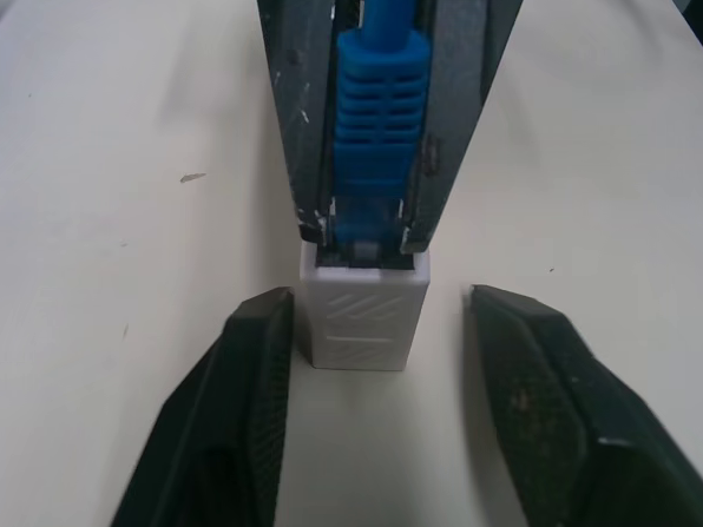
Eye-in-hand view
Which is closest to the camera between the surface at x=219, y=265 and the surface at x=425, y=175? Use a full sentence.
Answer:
Between the surface at x=219, y=265 and the surface at x=425, y=175, the one more in the foreground is the surface at x=425, y=175.
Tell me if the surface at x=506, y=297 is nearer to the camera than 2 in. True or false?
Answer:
False.
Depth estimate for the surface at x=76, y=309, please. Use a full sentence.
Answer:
The camera is separated from the surface at x=76, y=309 by 4.3 in.
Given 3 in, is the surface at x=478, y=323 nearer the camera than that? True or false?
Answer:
False.
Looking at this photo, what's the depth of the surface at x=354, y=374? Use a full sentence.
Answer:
The distance from the camera to the surface at x=354, y=374 is 3.9 in.
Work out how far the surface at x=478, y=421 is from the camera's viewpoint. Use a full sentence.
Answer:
In this image, the depth of the surface at x=478, y=421 is roughly 3.7 in.
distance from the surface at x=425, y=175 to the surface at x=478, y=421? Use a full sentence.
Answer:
Between the surface at x=425, y=175 and the surface at x=478, y=421, the distance is 2.1 in.
